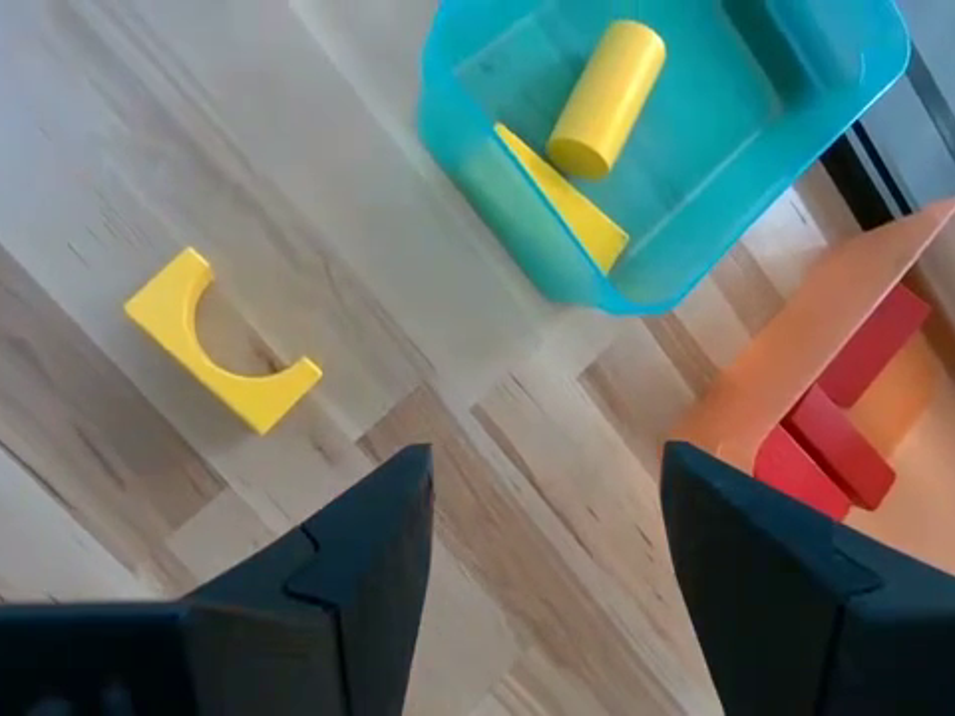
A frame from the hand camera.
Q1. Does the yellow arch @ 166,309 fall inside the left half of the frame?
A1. Yes

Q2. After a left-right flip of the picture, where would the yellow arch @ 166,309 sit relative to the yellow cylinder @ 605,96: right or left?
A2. Right

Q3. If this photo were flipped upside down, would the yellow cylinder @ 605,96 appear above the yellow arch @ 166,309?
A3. No

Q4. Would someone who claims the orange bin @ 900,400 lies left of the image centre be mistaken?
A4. Yes

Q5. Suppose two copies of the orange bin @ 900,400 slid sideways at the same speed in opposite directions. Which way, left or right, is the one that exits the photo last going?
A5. Left

